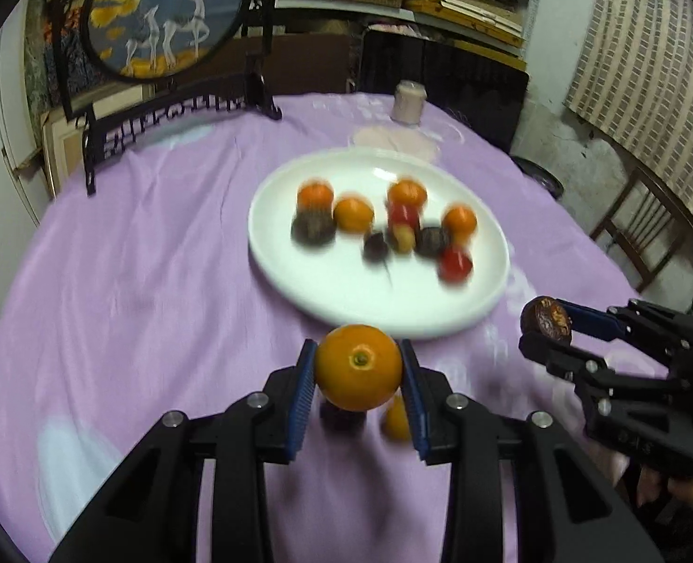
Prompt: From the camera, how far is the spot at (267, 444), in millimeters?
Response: 63

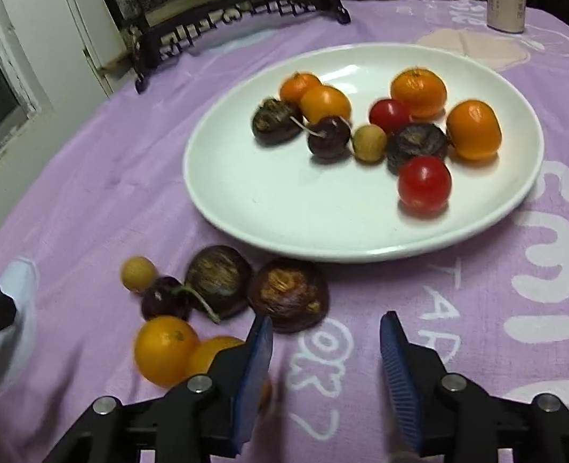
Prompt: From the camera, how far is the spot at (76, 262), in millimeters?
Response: 238

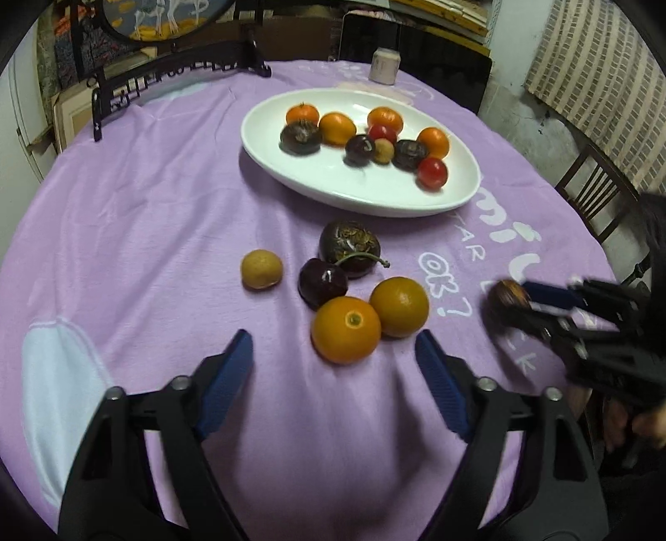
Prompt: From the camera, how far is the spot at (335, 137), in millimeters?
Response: 241

